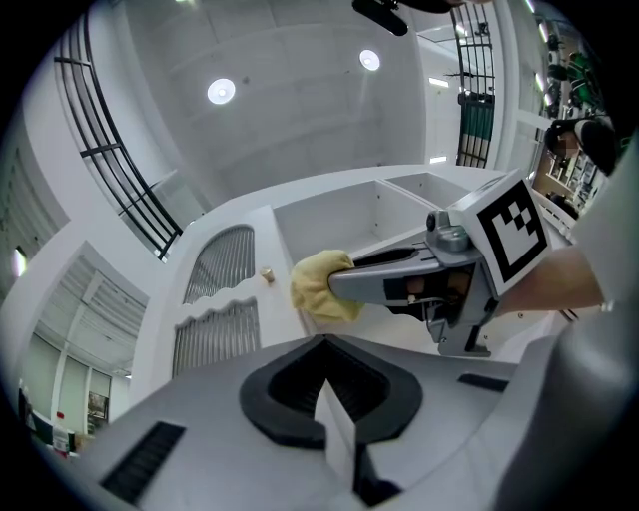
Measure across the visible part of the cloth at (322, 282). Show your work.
Physical size ≈ 7.9 cm
Opposite edges: (315, 254), (332, 323)
Size in pixels = √((332 - 315)² + (323 - 254)²) = 71 px
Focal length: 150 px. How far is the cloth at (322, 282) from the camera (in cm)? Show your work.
Distance from the camera = focal length · physical size / size in pixels = 150 · 7.9 / 71 = 16.7 cm
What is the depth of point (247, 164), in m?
2.61
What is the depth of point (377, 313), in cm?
41.9
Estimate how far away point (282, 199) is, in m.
1.20
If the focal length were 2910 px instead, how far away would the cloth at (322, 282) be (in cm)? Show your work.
Distance from the camera = focal length · physical size / size in pixels = 2910 · 7.9 / 71 = 323.8 cm
